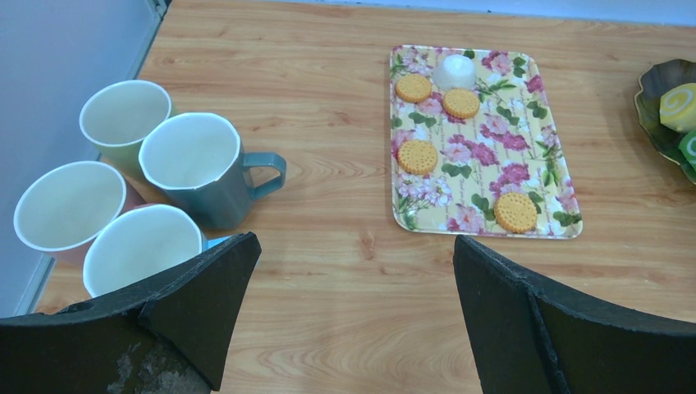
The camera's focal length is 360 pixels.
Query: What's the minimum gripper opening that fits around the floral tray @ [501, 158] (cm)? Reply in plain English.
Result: Measured across, the floral tray @ [501, 158] comes to 21.2 centimetres.
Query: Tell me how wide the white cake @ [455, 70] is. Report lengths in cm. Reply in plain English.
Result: The real width of the white cake @ [455, 70] is roughly 5.8 centimetres.
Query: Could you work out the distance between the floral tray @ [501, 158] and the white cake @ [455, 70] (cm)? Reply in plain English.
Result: The distance separating the floral tray @ [501, 158] and the white cake @ [455, 70] is roughly 13.5 centimetres.
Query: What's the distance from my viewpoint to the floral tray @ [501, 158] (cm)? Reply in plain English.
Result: The floral tray @ [501, 158] sits 44.2 centimetres from the camera.
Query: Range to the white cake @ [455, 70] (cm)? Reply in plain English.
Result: In this image, the depth of the white cake @ [455, 70] is roughly 47.5 centimetres.
